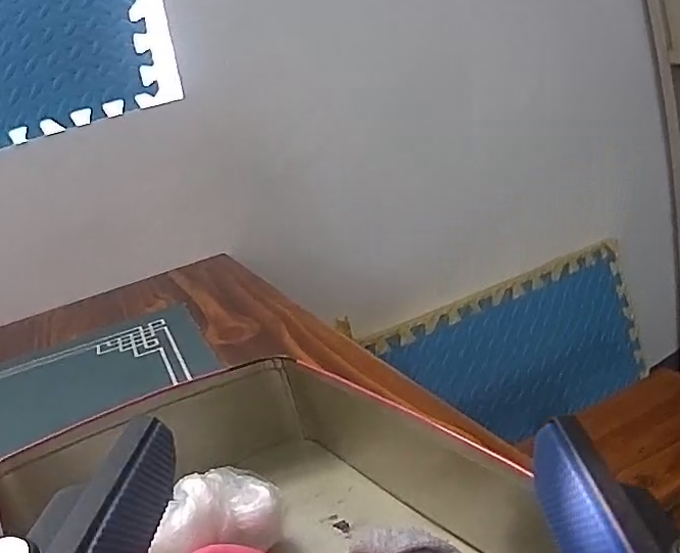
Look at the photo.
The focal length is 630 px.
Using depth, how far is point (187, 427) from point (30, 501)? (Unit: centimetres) about 9.5 cm
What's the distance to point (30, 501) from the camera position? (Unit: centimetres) about 27.4 cm
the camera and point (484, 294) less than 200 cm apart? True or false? true
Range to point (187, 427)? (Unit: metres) about 0.326 m
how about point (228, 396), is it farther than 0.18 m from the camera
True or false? true
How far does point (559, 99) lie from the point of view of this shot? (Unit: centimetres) about 105.0 cm
